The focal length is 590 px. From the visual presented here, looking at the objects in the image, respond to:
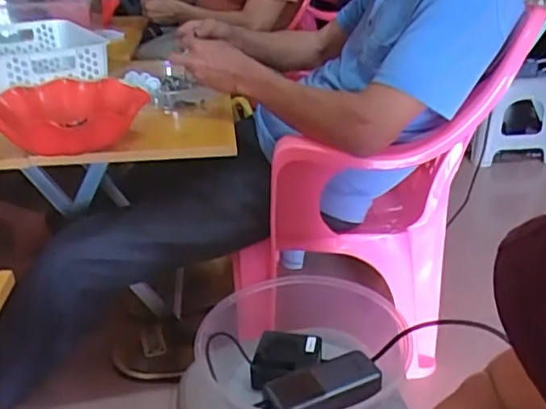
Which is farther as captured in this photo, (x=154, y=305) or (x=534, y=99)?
(x=534, y=99)

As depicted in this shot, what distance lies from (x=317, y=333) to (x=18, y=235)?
1.219 meters

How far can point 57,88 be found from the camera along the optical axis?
97.4 centimetres

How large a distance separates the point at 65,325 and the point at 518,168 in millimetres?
1674

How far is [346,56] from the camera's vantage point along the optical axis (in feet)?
3.457

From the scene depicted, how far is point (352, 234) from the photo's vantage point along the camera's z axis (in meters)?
1.047

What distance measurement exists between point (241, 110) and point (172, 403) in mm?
861

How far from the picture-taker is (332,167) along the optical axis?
93.2 centimetres

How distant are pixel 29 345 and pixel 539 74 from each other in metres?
1.836

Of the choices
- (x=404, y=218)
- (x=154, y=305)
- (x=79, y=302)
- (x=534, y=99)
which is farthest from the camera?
(x=534, y=99)

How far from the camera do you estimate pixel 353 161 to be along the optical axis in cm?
90.1

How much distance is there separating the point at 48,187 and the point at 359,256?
0.576m

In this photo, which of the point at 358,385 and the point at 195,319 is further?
the point at 195,319

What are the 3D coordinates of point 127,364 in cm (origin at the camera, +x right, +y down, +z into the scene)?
(-28.3, 31.3, 117.1)

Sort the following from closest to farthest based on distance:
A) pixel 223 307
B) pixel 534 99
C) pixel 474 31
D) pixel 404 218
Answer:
pixel 223 307
pixel 474 31
pixel 404 218
pixel 534 99

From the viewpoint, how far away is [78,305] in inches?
40.52

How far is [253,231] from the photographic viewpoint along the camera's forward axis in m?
1.004

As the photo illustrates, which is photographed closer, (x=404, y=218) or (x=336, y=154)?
(x=336, y=154)

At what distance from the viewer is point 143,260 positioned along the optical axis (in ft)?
3.204

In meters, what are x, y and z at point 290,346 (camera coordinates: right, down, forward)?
(0.022, 0.175, 0.729)

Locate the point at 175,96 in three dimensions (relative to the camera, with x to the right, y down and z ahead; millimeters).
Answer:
(-178, -197, 1093)

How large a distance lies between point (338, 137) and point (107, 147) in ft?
1.148

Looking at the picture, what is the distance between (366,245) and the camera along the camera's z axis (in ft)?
3.441
